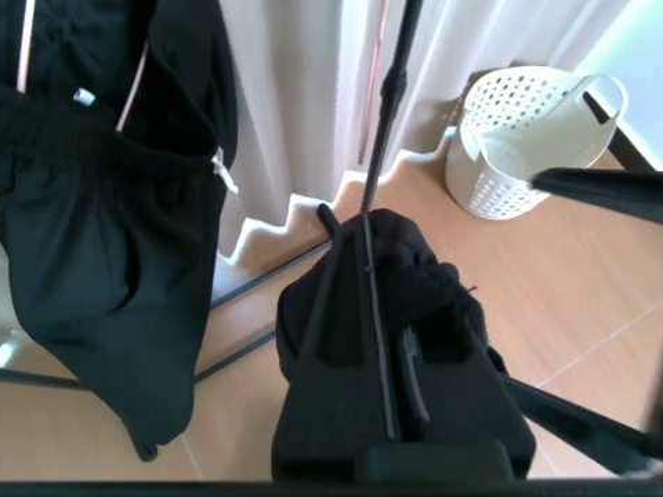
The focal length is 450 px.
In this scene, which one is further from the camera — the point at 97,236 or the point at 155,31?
the point at 155,31

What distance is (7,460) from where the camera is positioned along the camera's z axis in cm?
119.8

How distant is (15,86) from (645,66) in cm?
159.8

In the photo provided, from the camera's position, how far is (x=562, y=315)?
4.429ft

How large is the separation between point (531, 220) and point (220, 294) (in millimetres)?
1016

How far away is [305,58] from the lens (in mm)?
850

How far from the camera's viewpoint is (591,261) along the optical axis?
1.42 meters

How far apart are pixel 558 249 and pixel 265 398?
101.5 cm

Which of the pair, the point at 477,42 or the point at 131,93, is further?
the point at 477,42

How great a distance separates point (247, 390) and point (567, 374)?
917mm

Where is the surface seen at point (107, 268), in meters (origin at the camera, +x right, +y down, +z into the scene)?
(-0.183, 0.016, 0.374)

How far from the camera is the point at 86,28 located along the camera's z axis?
1.302 feet

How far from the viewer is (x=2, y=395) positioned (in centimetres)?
125.9

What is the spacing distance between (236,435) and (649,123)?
1556 millimetres

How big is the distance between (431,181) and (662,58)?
736 millimetres

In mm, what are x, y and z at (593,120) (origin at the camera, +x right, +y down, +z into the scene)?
(749, -366, 1266)

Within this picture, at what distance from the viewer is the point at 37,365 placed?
128.7cm

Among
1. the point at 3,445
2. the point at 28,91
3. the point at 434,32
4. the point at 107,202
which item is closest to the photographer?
the point at 28,91

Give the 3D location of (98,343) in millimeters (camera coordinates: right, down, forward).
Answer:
(-217, 89, 426)

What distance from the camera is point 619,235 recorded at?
1453mm

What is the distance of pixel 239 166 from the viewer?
3.430 ft

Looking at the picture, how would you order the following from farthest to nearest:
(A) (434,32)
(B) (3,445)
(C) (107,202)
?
1. (B) (3,445)
2. (A) (434,32)
3. (C) (107,202)

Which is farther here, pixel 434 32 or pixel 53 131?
pixel 434 32
